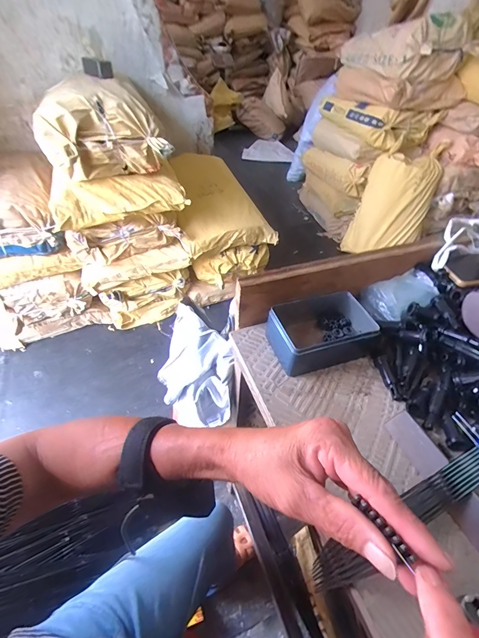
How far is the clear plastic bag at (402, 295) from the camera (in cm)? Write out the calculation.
Endpoints: (369, 313), (429, 277)
Physical size ≈ 12.6 cm
Apparent size = √((429 - 369)² + (313 - 277)²) = 70 px
Focal length ≈ 330 px
Distance from the camera = focal length × physical size / apparent size = 330 × 12.6 / 70 = 59.4 cm
